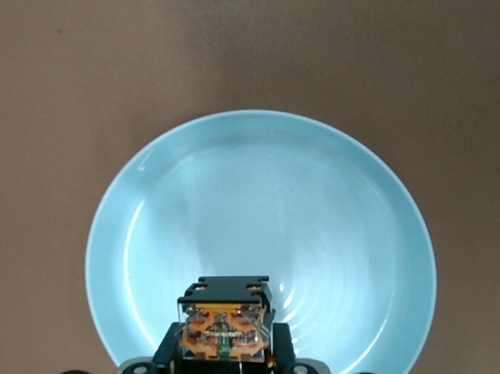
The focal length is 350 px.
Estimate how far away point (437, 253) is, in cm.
19.4
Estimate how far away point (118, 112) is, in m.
0.198
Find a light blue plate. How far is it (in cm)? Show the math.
Pixel: (243, 192)
Edge pixels: (91, 229), (432, 256)
Size in the image = sqrt((432 - 91)^2 + (256 - 229)^2) = 342 px
Physical size ≈ 17.9 cm
Distance = focal length * physical size / size in the image = 350 * 17.9 / 342 = 18.3 cm
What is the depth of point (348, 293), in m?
0.197
